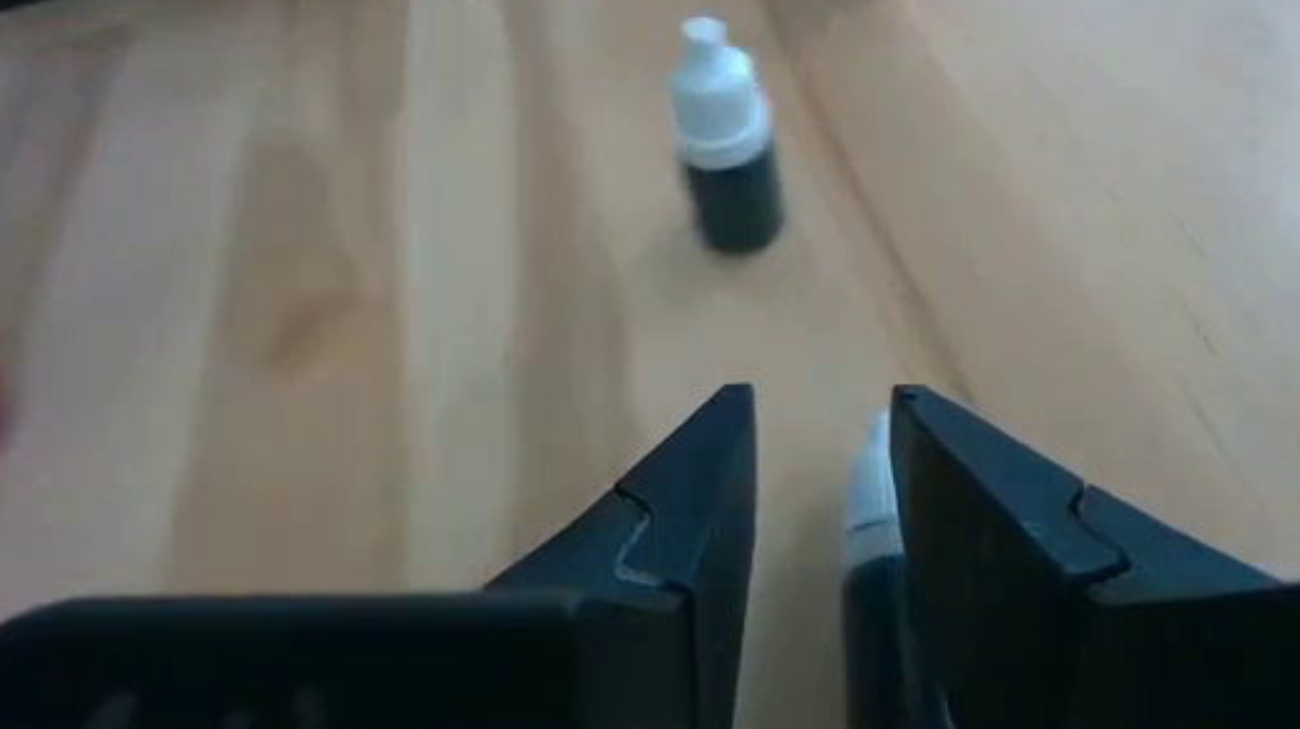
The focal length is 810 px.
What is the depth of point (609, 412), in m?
0.152
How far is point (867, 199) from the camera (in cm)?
17.7
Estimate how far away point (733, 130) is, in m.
0.144
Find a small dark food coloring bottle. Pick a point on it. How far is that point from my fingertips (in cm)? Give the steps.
Where the fingertips would meet: at (843, 432), depth ≈ 10.9 cm
Small dark food coloring bottle: at (720, 100), depth ≈ 14.1 cm
Forward = object depth - fingertip depth = 14.1 - 10.9 = 3.2 cm
Right of the fingertips ≈ -1.8 cm
Down from the fingertips ≈ -5.2 cm
Total distance = √(forward² + right² + down²) = √(3.2² + (-1.8)² + (-5.2)²) = 6.4 cm
